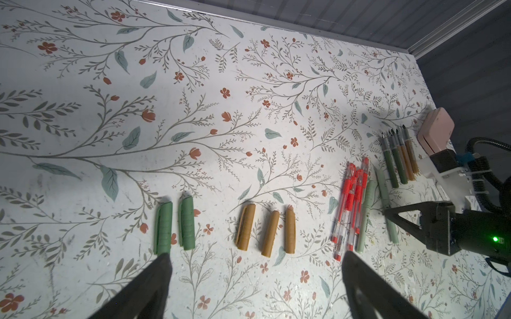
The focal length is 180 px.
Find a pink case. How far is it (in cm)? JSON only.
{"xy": [437, 127], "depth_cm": 48.5}
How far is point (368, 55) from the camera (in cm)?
49.7
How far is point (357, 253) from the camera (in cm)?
31.3
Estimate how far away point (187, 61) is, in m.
0.28
